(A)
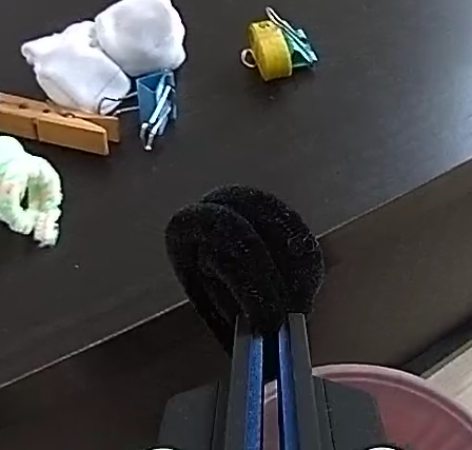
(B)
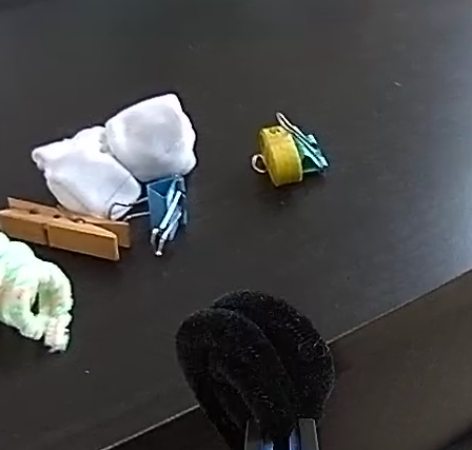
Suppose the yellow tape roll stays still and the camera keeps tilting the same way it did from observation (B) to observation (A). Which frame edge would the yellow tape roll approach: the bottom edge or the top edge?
the top edge
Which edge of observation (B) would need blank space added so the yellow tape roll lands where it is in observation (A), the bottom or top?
bottom
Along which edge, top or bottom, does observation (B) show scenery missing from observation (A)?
top
